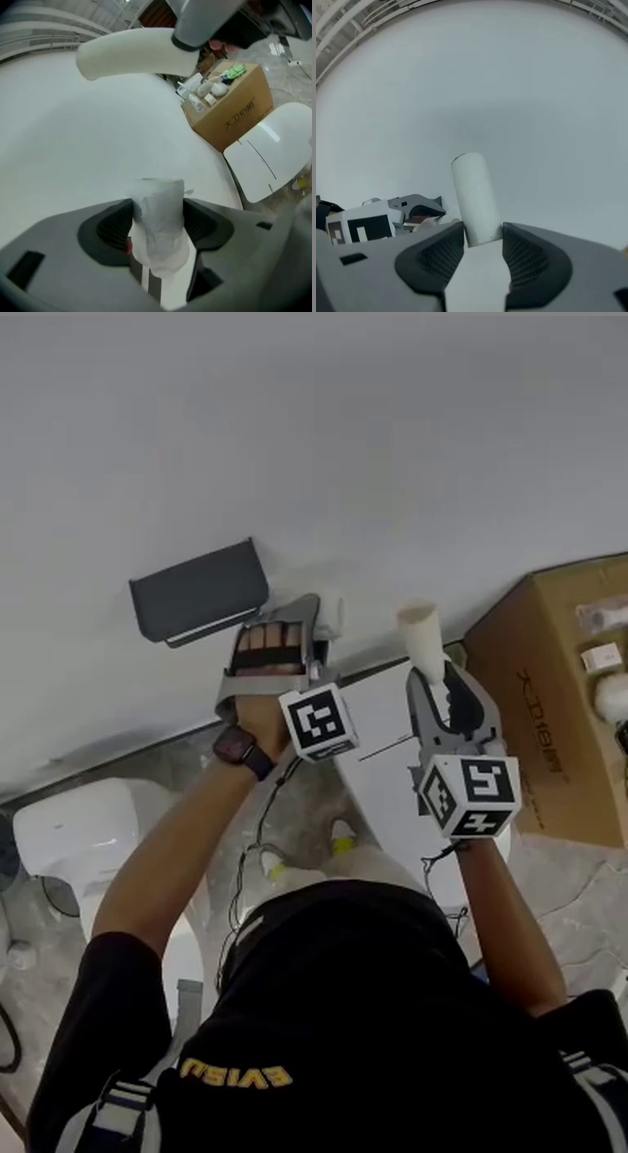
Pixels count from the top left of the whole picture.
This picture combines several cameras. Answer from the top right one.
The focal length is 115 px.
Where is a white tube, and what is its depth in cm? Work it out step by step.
Location: (476, 193)
Edge pixels: (464, 154), (487, 242)
Span in the image = √((487 − 464)² + (242 − 154)²) = 91 px
Real span ≈ 9.3 cm
Depth = focal length × real span ÷ span in the image = 115 × 9.3 ÷ 91 = 11.8 cm
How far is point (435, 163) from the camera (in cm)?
34.8
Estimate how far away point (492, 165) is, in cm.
34.0
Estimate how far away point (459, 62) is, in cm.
35.8
